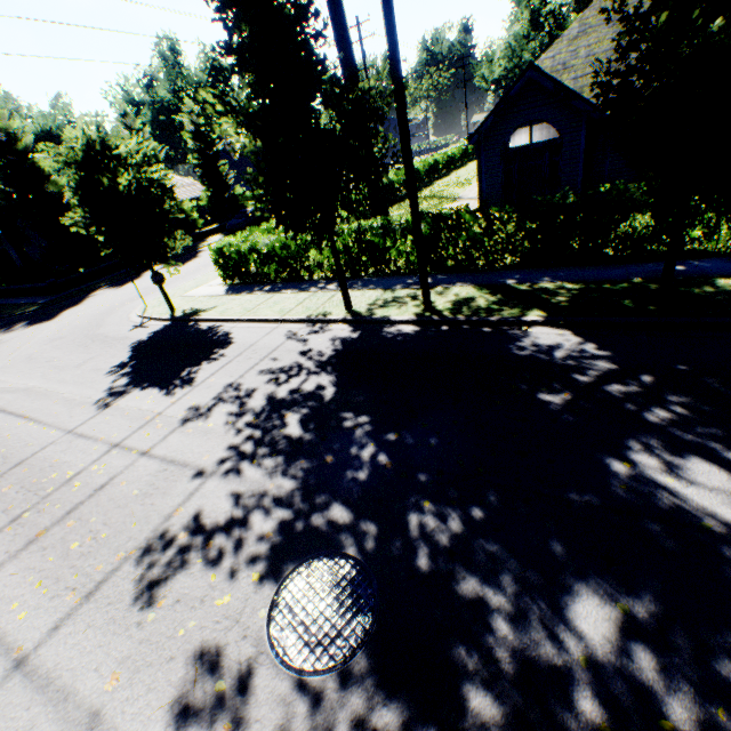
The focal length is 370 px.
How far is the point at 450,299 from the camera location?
372 inches

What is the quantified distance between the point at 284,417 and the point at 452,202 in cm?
2049

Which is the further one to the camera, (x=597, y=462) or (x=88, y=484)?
(x=88, y=484)

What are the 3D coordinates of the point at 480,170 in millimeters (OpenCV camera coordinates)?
(5781, -9807, 18406)

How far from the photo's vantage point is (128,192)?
440 inches

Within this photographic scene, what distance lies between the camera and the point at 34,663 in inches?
150

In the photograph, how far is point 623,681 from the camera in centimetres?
276

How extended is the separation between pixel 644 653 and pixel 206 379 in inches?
337

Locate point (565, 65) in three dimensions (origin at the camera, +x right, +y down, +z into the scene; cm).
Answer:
(897, -1342, 1636)

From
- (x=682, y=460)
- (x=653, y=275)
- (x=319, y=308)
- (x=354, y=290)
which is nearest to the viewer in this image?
(x=682, y=460)

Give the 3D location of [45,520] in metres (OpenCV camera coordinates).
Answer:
(-4.95, 2.39, 5.65)

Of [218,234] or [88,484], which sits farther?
[218,234]

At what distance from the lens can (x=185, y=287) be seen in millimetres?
17469

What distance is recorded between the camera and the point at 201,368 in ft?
30.6

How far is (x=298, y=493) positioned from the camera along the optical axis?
16.5 feet

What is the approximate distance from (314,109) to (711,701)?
10.4 meters

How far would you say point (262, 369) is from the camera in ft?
28.0

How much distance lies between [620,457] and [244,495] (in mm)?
4953

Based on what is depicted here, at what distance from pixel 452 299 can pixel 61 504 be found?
890 cm

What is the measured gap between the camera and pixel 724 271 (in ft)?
25.3

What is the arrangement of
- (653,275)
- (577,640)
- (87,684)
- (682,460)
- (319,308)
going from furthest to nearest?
(319,308)
(653,275)
(682,460)
(87,684)
(577,640)

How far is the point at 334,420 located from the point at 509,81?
267ft
